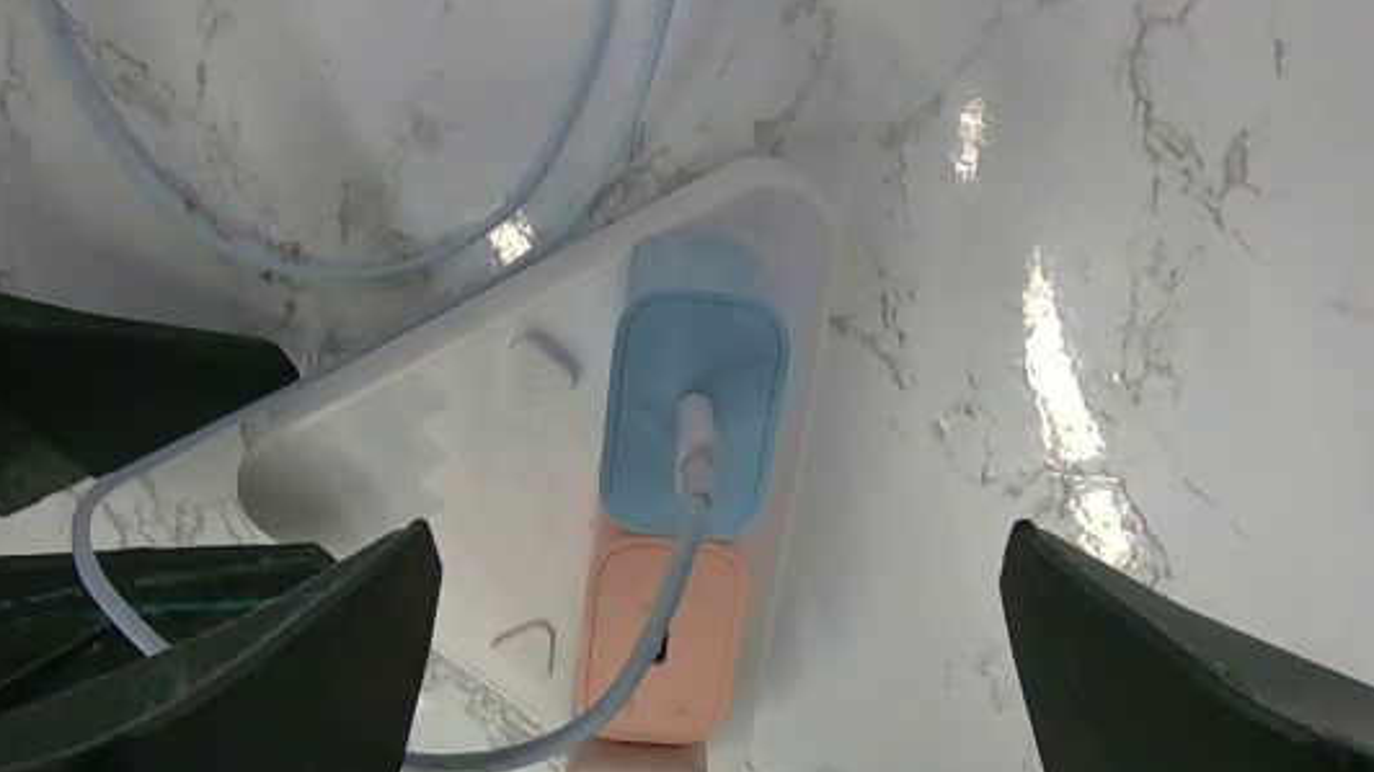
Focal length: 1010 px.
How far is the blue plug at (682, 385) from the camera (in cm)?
15.9
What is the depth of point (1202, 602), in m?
0.24
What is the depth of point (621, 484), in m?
0.17
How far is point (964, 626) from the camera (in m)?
0.25
